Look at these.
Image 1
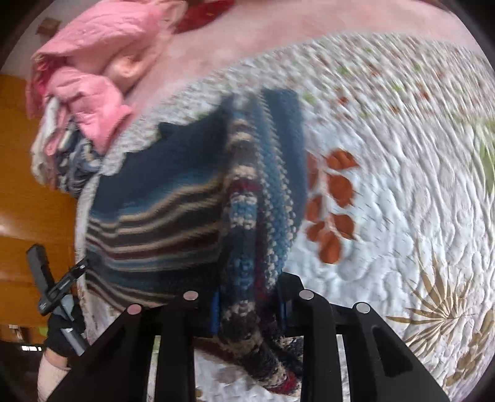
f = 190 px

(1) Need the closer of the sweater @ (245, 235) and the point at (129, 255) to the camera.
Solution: sweater @ (245, 235)
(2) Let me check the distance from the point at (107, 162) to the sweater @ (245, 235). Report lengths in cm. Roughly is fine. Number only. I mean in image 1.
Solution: 50
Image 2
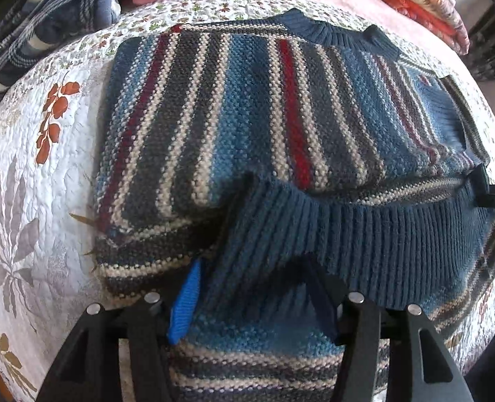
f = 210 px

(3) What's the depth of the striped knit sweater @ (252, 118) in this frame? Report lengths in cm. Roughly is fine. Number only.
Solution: 13
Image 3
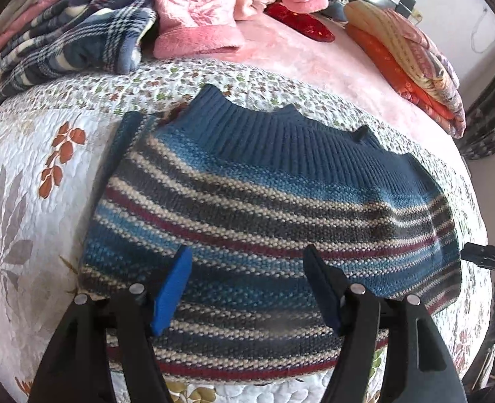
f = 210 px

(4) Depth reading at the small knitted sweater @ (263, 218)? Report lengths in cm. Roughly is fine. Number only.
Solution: 16
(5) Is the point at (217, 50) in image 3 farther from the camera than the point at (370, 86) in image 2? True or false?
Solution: True.
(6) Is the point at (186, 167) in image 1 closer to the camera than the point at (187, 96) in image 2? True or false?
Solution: False.
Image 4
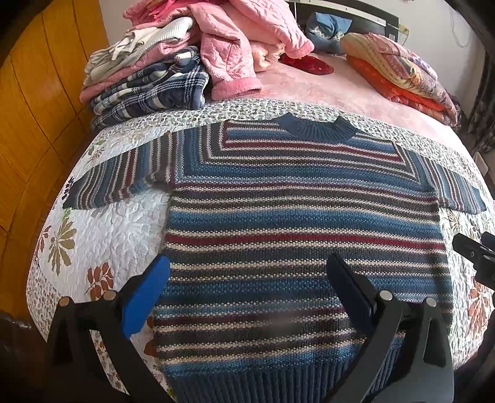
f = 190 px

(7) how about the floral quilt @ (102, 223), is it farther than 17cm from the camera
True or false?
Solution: True.
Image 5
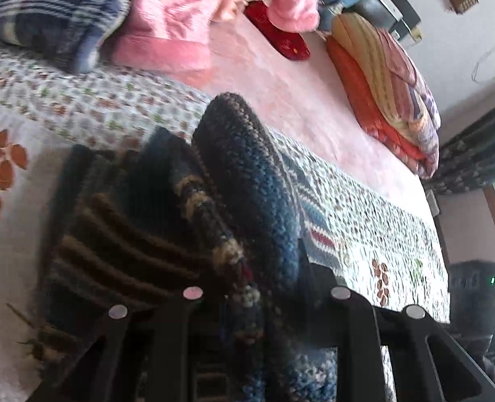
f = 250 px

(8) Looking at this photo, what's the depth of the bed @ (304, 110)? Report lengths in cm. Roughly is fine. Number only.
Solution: 52
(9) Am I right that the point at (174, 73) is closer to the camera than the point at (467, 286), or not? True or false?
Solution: False.
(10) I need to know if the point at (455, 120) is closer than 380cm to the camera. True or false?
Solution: True.
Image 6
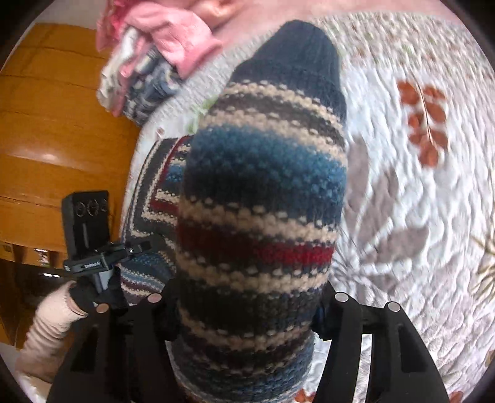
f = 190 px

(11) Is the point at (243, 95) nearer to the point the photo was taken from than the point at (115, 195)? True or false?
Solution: True.
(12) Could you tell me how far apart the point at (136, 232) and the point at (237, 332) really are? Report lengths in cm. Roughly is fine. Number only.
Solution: 17
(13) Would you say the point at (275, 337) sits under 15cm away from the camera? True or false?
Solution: True.
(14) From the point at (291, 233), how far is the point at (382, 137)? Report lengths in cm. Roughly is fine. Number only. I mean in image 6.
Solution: 17
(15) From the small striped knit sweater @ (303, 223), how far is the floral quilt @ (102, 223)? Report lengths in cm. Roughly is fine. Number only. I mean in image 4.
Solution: 36
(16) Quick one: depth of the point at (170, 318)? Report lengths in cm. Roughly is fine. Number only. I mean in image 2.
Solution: 7
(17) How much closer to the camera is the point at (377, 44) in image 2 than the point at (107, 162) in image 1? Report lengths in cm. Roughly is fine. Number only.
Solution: 22
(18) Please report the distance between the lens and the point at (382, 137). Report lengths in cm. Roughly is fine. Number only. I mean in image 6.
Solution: 15
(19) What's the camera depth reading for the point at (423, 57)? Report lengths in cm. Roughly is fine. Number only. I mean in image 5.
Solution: 138
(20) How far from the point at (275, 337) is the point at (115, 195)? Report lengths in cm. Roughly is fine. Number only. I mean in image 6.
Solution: 185
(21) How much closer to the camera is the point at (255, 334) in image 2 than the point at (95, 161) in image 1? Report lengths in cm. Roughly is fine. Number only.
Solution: 32
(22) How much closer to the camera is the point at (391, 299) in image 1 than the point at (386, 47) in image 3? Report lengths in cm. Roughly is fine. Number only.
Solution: 35
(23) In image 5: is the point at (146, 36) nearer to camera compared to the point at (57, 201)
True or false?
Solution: False.
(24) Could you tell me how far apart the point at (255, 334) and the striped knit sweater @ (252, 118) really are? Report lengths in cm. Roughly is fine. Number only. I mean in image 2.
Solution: 13
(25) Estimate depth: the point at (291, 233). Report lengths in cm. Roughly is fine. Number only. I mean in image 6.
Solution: 7
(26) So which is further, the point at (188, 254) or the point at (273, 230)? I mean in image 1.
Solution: point at (188, 254)
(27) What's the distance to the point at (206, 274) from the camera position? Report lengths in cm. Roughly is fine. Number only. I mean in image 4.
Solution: 23
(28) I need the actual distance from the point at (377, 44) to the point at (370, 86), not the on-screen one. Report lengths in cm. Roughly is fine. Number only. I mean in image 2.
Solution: 13
